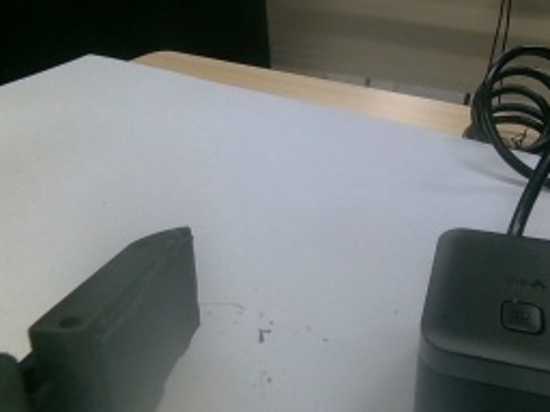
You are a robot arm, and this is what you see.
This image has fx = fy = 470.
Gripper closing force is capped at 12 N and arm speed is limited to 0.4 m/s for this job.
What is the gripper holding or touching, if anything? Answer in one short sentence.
The gripper does not appear to be holding anything.
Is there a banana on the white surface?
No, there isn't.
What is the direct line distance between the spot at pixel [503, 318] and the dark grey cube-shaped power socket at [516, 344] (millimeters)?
10
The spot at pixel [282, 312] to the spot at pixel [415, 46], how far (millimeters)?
1403
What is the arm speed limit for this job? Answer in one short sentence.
The arm speed limit is 0.4 m/s.
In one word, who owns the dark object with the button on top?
Unknown
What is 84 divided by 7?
It is 12.
